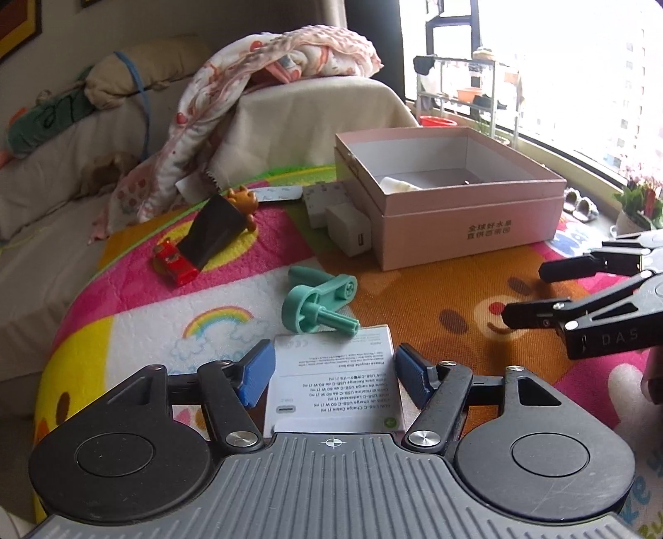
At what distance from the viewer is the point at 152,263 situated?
0.286 meters

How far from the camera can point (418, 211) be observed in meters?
0.221

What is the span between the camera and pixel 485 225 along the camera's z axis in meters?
0.238

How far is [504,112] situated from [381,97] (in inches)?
78.78

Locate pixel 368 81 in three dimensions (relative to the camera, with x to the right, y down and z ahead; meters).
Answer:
(0.061, -0.325, 0.448)

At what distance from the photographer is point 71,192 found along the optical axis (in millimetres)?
771

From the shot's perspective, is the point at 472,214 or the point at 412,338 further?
the point at 472,214

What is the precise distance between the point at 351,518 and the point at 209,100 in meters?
0.558

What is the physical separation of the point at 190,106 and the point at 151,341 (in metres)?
0.419

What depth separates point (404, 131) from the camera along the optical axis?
14.49 inches

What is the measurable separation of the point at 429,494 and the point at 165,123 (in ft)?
3.605

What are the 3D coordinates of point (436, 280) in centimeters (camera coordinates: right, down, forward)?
(8.3, 0.6, 23.7)

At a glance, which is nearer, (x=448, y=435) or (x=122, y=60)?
(x=448, y=435)

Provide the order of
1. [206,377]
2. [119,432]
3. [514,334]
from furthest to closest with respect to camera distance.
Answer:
1. [514,334]
2. [206,377]
3. [119,432]

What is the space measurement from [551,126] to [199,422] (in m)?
2.600

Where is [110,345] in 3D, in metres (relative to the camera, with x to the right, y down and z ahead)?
(-0.179, 0.058, 0.198)

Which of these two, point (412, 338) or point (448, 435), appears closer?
point (448, 435)

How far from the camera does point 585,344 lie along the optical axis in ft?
0.364

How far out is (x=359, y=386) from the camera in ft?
0.435

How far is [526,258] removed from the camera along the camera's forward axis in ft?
0.814

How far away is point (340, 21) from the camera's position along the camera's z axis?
2.032ft

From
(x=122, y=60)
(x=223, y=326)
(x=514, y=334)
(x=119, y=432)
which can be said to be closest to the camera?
(x=119, y=432)

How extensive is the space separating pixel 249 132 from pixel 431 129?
0.257 m
